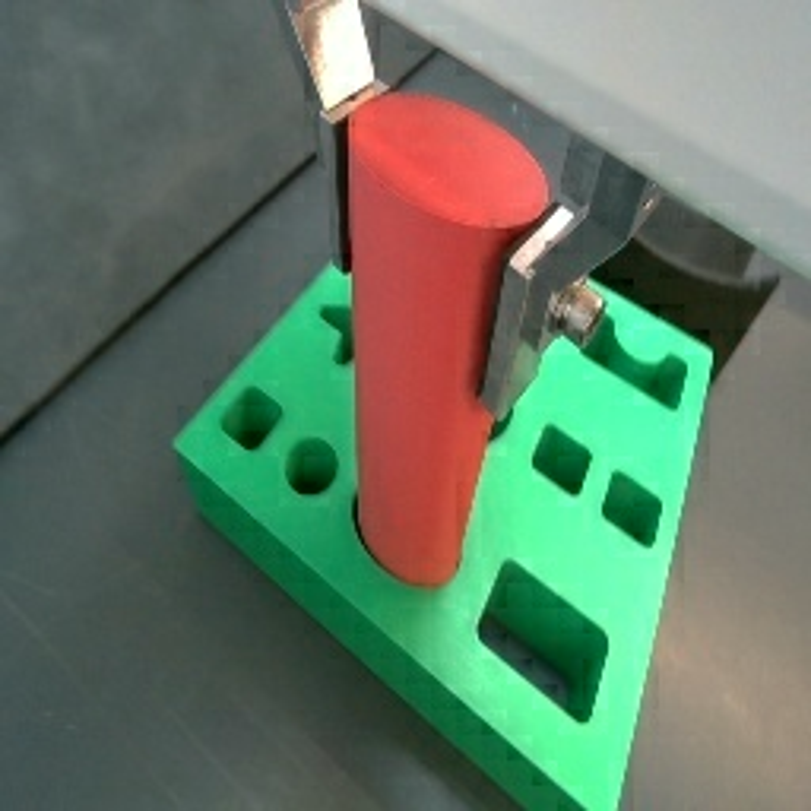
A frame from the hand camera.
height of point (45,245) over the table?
~4.9 centimeters.
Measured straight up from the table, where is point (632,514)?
~3.0 centimeters.
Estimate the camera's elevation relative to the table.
~25.9 centimeters.
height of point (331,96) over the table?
~19.3 centimeters.
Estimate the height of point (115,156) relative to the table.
~6.0 centimeters.
